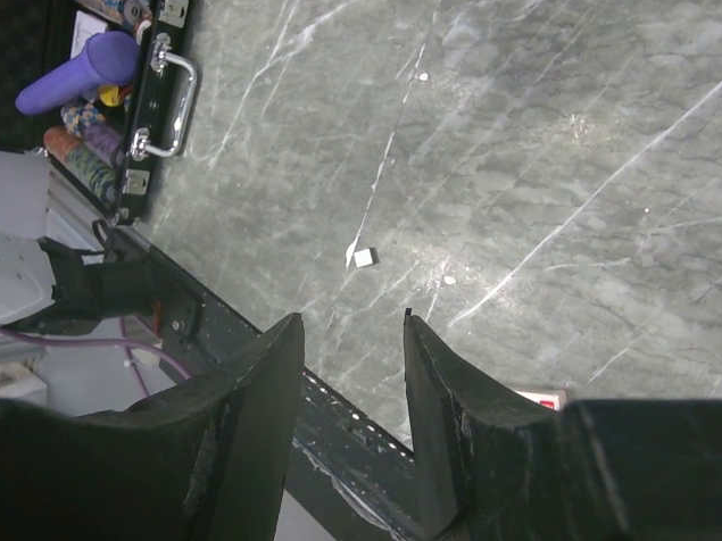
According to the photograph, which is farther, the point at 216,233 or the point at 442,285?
the point at 216,233

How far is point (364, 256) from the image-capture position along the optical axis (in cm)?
34.4

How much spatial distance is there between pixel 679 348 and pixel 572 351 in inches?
2.12

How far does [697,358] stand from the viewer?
0.751 feet

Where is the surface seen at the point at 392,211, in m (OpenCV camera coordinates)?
(0.024, -0.043, 0.332)

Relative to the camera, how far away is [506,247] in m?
0.284

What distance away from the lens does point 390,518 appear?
349mm

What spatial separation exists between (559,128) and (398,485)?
0.279 metres

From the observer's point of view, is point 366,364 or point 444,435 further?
point 366,364

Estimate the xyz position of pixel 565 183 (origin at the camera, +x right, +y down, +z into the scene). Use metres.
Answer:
(0.121, -0.051, 0.260)

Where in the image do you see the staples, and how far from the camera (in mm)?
(363,258), 345 mm

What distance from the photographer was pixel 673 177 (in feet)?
0.751

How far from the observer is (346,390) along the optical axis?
37.1 cm

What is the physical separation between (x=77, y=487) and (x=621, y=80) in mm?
288

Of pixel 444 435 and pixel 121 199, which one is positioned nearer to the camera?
pixel 444 435

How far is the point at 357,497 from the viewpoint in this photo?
0.368 m

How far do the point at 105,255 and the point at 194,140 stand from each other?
20.9cm

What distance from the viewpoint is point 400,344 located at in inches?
13.25
